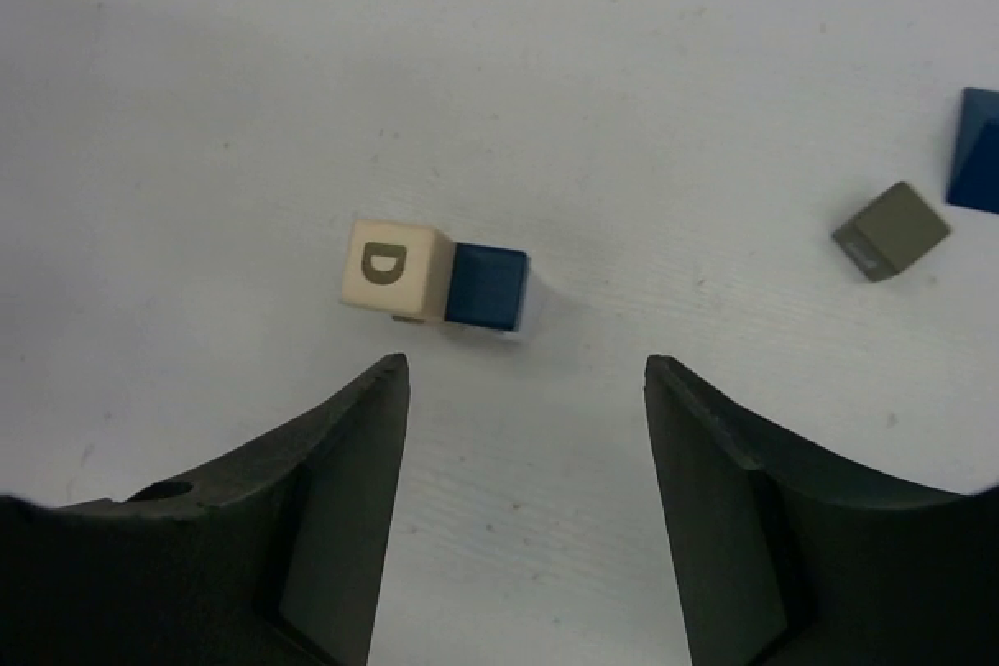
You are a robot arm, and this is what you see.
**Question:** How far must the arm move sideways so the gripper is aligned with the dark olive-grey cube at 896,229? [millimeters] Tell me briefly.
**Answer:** Roughly 147 mm right for the dark olive-grey cube at 896,229.

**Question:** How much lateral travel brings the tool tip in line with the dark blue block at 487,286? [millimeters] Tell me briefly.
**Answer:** Roughly 17 mm left.

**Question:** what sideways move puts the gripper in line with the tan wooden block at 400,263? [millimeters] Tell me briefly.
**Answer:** That's 44 mm left.

